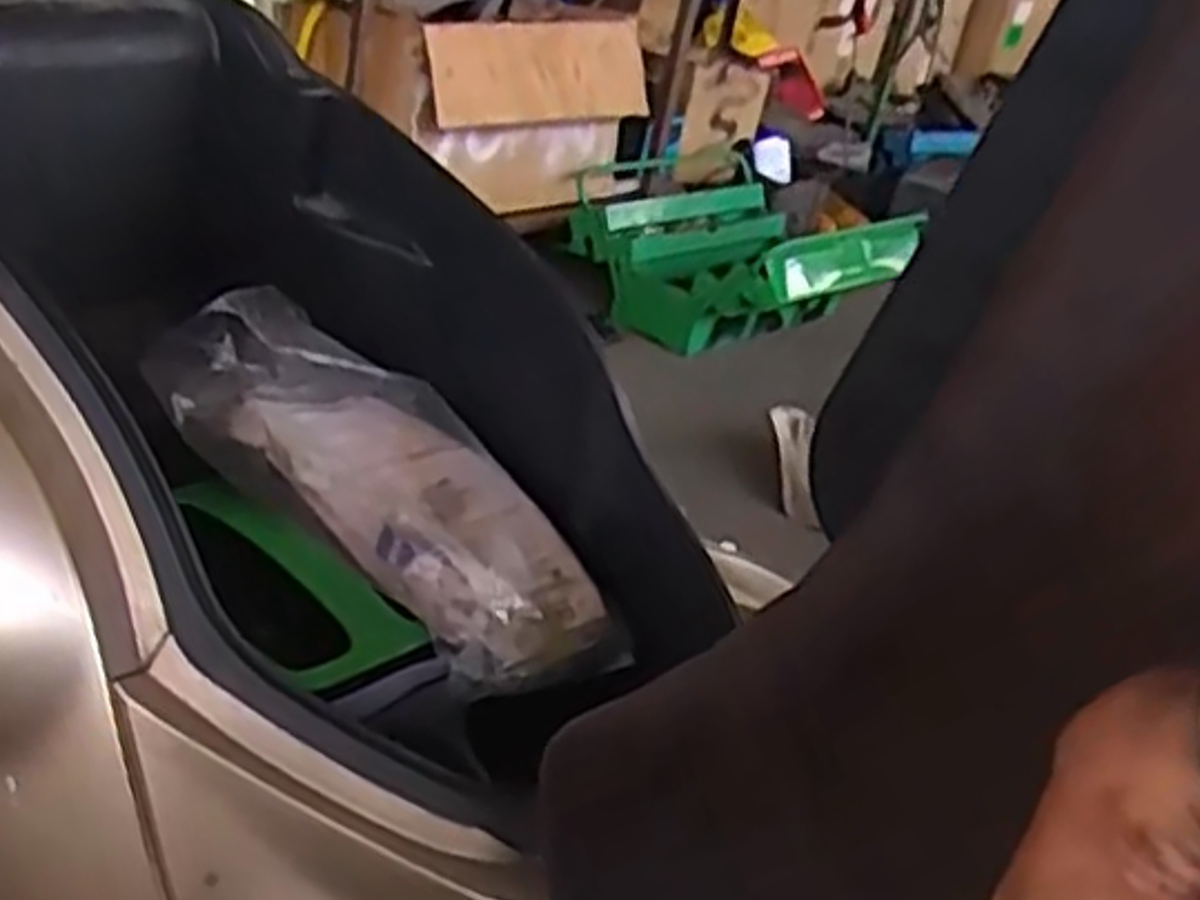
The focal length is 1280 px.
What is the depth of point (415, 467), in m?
0.639
